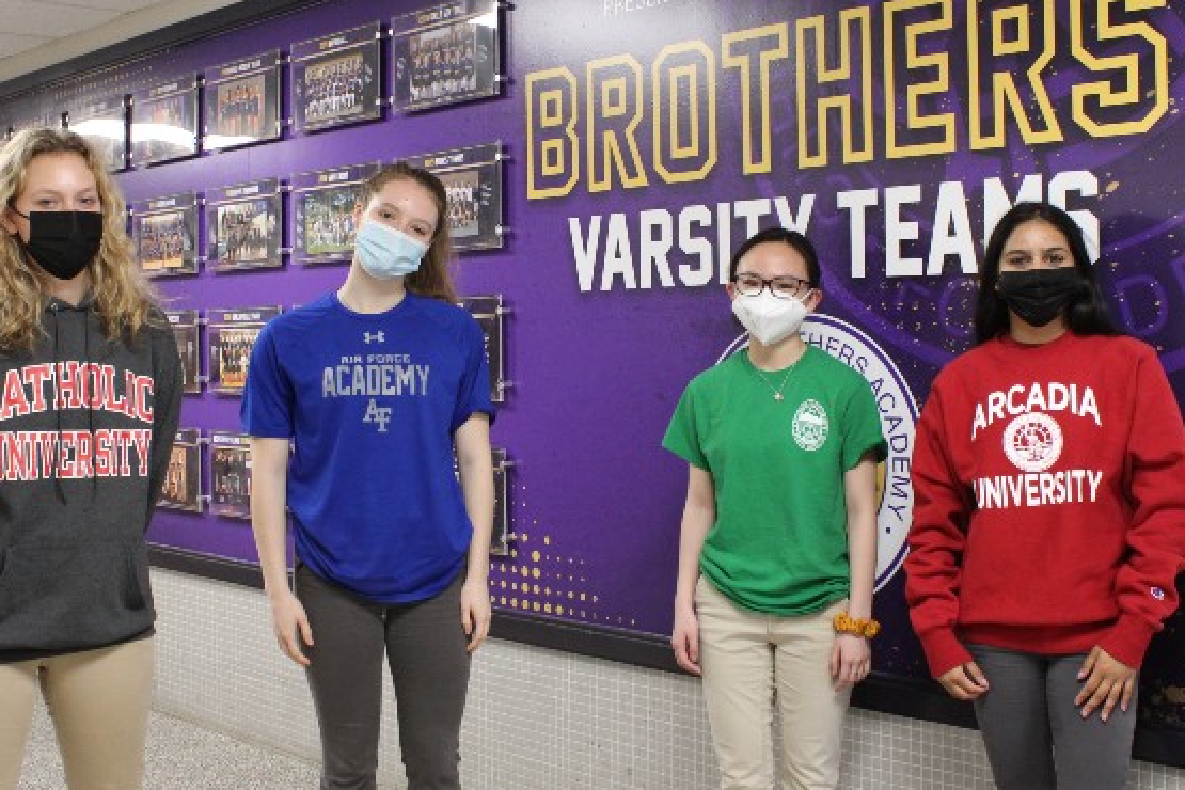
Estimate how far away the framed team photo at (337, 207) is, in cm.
435.2
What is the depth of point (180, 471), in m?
5.008
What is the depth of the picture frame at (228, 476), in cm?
478.9
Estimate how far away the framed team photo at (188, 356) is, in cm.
500.6
